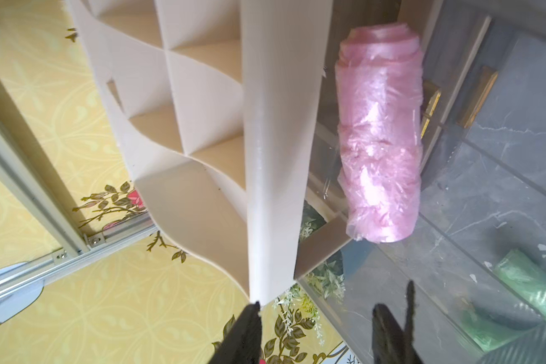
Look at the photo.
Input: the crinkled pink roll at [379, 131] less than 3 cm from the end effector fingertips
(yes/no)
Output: No.
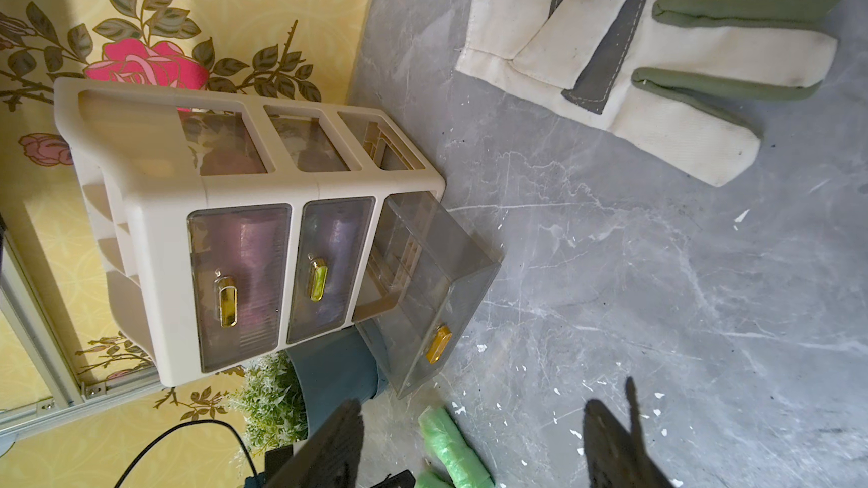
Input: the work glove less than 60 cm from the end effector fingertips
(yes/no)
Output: Yes.
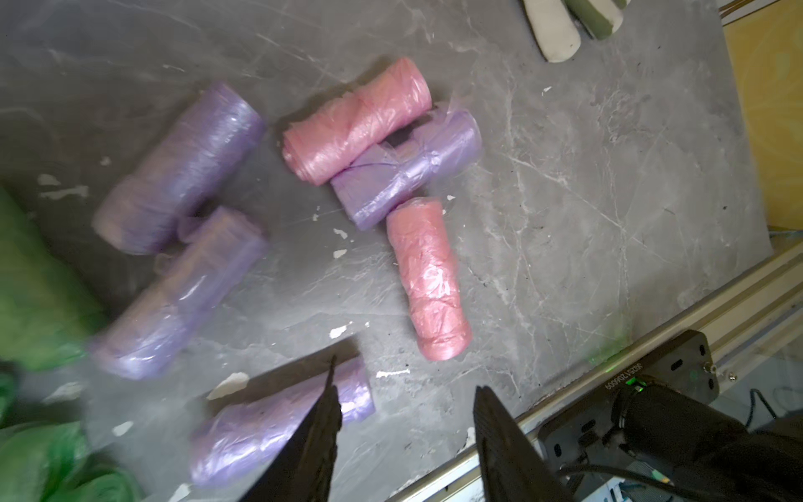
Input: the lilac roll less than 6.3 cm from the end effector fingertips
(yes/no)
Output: No.
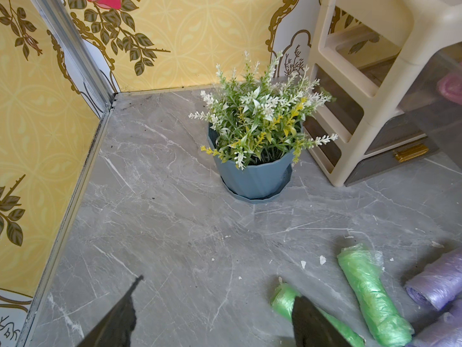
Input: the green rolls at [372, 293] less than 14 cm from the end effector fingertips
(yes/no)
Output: No.
